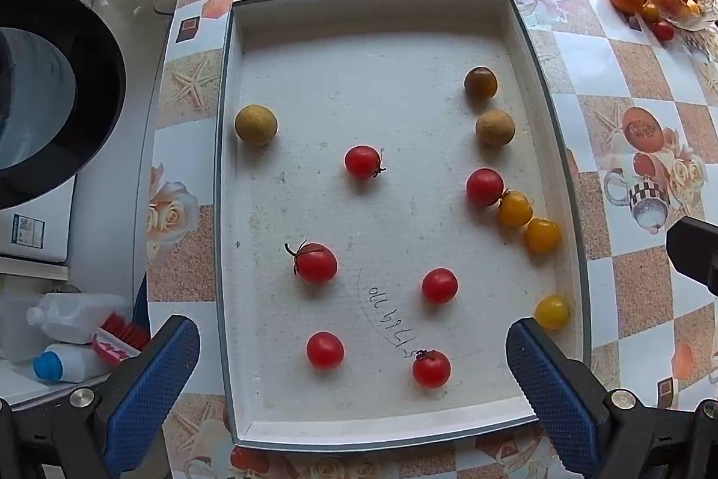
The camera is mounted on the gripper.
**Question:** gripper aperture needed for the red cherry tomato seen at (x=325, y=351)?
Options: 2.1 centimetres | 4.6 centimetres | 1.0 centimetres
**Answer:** 2.1 centimetres

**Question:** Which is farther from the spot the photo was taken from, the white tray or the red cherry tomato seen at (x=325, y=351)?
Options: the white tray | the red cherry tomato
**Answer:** the white tray

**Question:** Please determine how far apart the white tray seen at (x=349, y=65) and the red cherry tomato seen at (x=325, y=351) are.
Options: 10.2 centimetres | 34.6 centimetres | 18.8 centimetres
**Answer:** 18.8 centimetres

